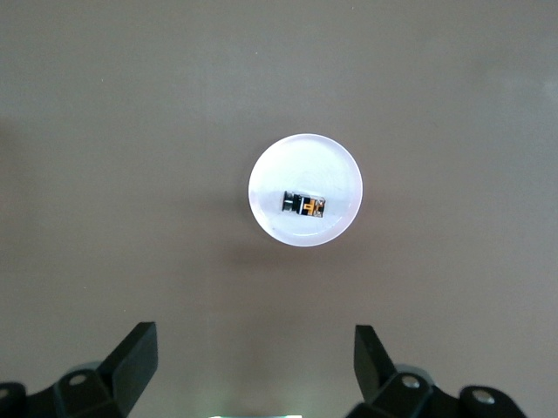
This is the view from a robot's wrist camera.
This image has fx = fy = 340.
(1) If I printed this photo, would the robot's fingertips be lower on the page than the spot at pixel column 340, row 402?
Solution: No.
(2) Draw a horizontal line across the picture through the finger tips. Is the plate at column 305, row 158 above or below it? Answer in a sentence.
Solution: In the picture, the plate at column 305, row 158 is above the finger tips.
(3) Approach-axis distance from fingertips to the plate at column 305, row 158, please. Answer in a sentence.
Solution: The plate at column 305, row 158 lies ahead of the gripper tips, along the gripper axis, by 39.9 cm.
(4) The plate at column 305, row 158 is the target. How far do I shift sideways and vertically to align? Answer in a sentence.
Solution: The lateral and vertical move bringing the gripper in line with the plate at column 305, row 158 is 5.4 cm right and 9.8 cm up.
